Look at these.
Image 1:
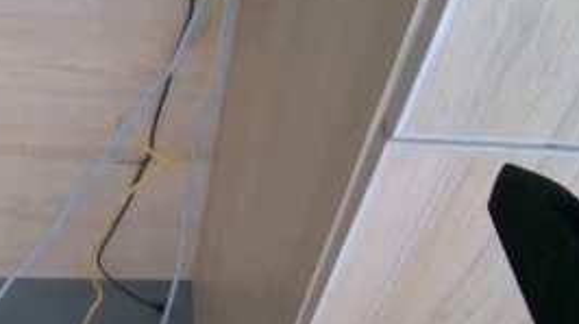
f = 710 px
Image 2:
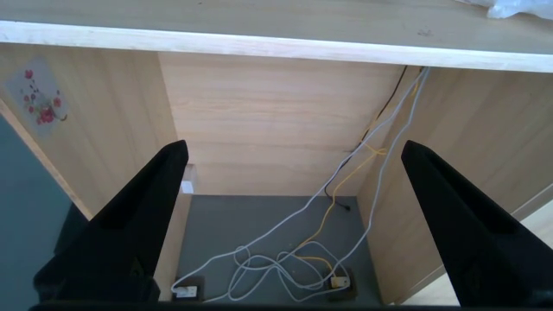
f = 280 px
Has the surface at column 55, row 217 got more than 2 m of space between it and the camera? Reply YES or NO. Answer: NO
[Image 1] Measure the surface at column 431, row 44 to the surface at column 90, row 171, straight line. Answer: Roughly 0.823 m.
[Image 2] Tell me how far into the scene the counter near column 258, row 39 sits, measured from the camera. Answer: The depth is 0.167 m.
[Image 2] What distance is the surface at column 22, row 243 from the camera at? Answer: It's roughly 0.930 m from the lens.
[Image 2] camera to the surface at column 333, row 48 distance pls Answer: 0.172 m from the camera.
